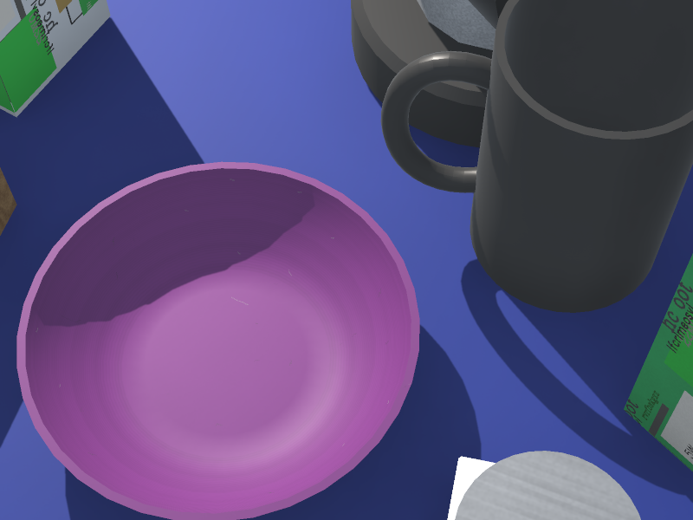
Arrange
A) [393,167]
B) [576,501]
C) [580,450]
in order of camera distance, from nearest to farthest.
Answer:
[576,501] < [580,450] < [393,167]

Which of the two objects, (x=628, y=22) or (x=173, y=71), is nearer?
(x=628, y=22)

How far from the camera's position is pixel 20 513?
435mm

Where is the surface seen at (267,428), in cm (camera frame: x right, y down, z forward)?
(-2.9, 6.1, 44.6)

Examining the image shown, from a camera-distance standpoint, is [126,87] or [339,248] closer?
[339,248]

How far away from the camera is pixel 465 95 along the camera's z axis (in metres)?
0.484

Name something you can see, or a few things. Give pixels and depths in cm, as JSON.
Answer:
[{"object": "mug", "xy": [553, 172], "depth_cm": 40.0}]

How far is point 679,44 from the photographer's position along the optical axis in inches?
16.63

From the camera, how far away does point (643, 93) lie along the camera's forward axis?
455 millimetres

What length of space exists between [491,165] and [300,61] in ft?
0.455

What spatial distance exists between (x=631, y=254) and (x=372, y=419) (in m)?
0.111

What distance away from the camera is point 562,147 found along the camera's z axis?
1.269 feet

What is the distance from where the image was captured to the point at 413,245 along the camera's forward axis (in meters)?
0.489

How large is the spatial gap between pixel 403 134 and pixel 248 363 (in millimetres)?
102

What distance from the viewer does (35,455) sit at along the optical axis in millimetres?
446

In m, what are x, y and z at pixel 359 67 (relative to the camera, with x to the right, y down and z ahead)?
(0.006, -0.082, 0.526)

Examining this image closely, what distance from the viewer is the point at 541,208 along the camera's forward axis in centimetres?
41.9

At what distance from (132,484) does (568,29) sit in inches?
8.65
